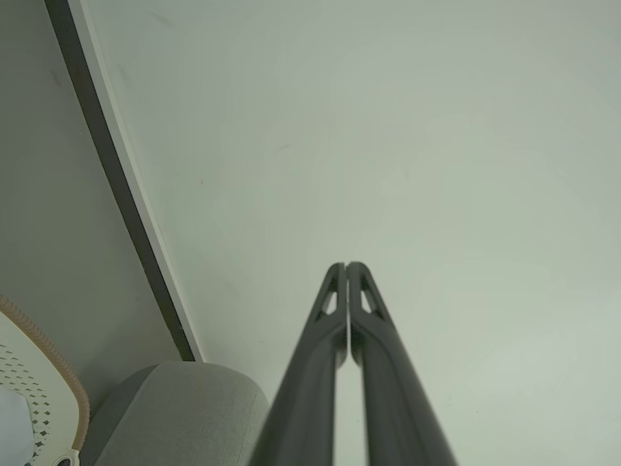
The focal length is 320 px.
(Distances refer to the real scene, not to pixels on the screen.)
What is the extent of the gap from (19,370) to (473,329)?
2.970 feet

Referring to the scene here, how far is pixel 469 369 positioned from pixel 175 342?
876mm

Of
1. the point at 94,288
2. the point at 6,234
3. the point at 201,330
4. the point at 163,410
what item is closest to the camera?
the point at 6,234

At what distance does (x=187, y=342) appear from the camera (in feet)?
3.079

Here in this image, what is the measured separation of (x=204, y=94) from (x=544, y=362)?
1.101m

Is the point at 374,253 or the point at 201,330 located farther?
the point at 201,330

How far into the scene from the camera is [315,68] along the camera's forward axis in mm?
551

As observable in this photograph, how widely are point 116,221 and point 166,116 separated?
27.0 cm

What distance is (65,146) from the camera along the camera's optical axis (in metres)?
0.601

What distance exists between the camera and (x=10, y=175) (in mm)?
501

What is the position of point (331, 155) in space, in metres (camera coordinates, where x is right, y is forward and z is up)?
(0.042, 0.623, 0.151)

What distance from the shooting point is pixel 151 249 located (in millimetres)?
778

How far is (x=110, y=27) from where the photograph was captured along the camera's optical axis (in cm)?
55.8

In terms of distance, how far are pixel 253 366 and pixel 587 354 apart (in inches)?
38.61

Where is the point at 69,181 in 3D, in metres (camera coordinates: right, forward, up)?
(-0.440, 0.610, 0.094)

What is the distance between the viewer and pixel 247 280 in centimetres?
80.5

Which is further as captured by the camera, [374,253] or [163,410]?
[374,253]

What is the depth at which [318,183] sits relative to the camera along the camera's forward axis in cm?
65.5

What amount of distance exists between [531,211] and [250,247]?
62.2cm

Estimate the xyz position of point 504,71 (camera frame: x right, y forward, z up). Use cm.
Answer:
(32.8, 51.1, 27.6)

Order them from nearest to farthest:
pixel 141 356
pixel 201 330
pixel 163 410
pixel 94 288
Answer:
pixel 163 410, pixel 94 288, pixel 141 356, pixel 201 330

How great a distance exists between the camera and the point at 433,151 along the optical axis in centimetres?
59.2
